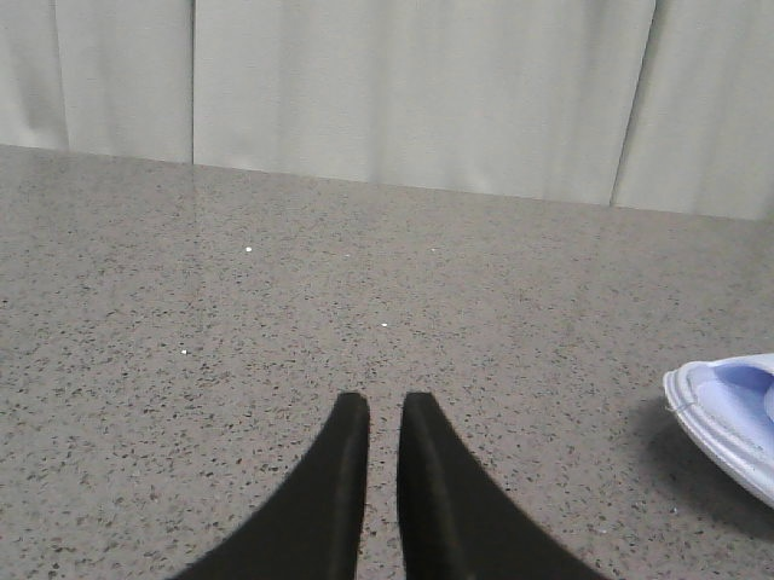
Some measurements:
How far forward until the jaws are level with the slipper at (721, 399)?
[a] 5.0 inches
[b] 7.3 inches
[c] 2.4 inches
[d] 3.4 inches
a
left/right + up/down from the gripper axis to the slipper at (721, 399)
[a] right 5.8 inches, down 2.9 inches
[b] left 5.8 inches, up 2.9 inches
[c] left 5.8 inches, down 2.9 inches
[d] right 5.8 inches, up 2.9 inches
a
